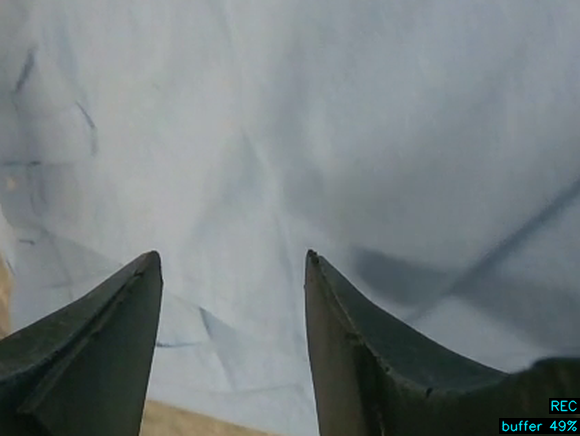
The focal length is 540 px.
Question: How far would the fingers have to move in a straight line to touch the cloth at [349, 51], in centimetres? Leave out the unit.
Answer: 7.1

